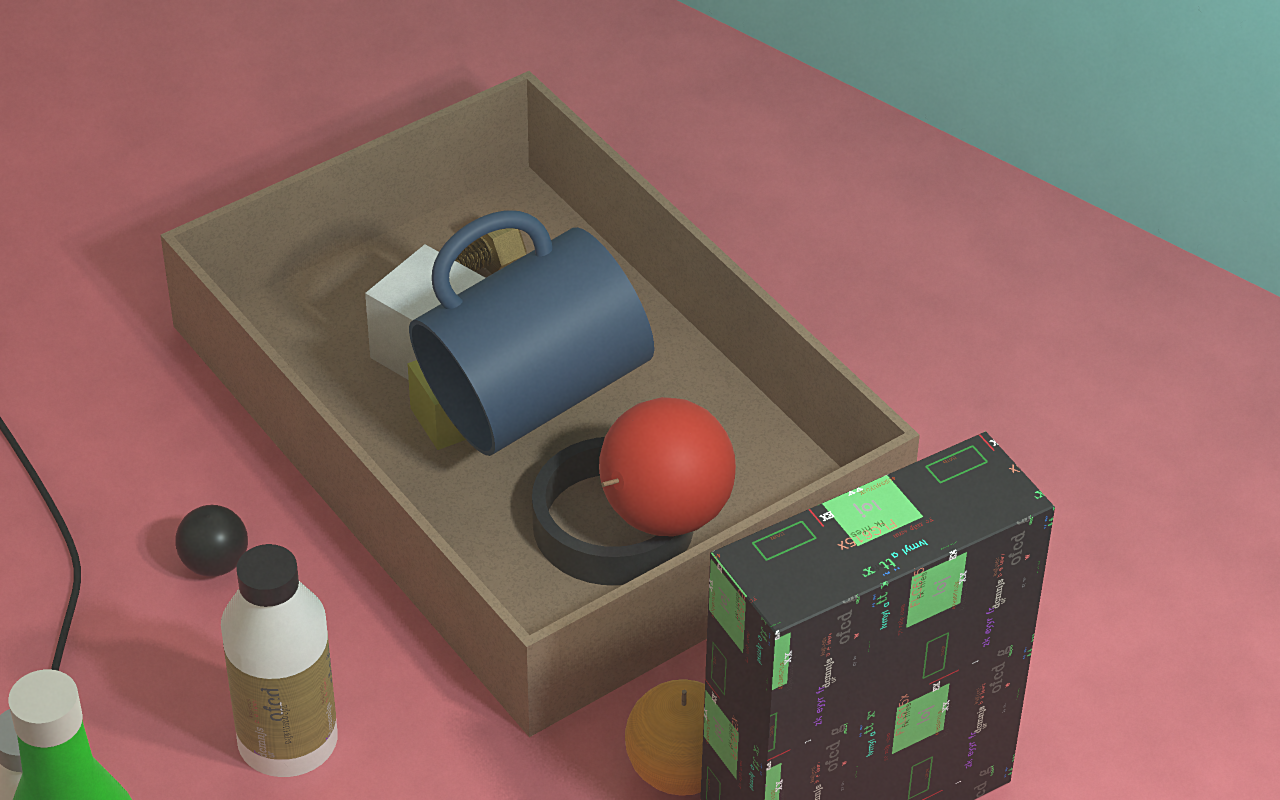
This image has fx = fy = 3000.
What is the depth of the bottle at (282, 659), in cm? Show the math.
Physical size ≈ 5.2 cm
Edge pixels: (226, 666), (329, 654)
Size in pixels = √((329 − 226)² + (666 − 654)²) = 104 px
Distance = focal length × physical size / size in pixels = 3000 × 5.2 / 104 = 150.0 cm
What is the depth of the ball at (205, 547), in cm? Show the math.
Physical size ≈ 3.9 cm
Edge pixels: (192, 570), (229, 510)
Size in pixels = √((229 − 192)² + (570 − 510)²) = 70 px
Distance = focal length × physical size / size in pixels = 3000 × 3.9 / 70 = 167.1 cm
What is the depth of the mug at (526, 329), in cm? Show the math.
Physical size ≈ 11.6 cm
Edge pixels: (465, 226), (572, 406)
Size in pixels = √((572 − 465)² + (406 − 226)²) = 209 px
Distance = focal length × physical size / size in pixels = 3000 × 11.6 / 209 = 166.5 cm
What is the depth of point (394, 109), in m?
1.94
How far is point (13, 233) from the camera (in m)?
1.86
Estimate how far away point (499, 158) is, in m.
1.88
